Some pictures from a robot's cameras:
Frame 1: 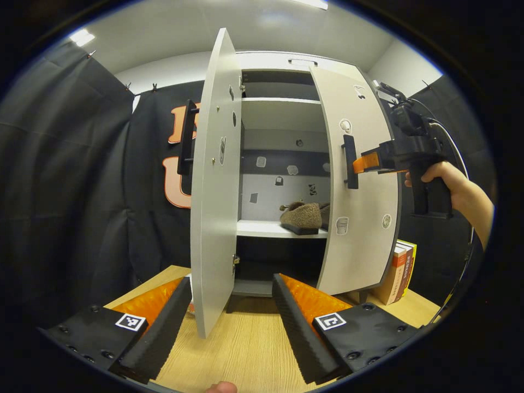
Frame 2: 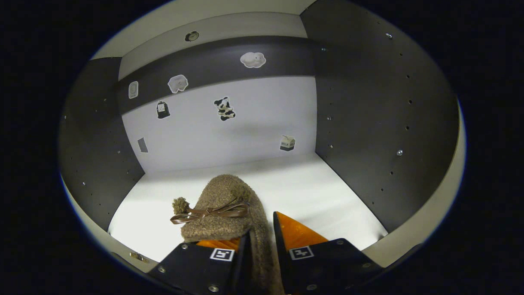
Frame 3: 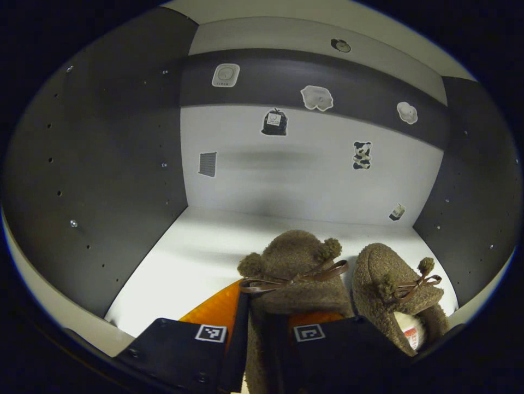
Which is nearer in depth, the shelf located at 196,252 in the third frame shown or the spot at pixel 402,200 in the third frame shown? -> shelf located at 196,252 in the third frame shown
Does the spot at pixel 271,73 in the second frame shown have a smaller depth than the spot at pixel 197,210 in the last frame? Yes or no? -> yes
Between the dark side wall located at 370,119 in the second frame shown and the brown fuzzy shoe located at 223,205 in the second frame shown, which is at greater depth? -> dark side wall
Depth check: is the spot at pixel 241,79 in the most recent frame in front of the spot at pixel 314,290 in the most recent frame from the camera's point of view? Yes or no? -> no
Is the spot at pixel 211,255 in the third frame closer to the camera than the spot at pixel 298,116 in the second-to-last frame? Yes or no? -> yes
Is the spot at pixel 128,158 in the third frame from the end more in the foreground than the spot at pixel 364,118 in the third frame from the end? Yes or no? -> no
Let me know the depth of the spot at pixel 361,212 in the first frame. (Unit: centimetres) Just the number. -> 40.2
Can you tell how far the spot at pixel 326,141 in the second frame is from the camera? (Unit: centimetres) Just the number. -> 28.5
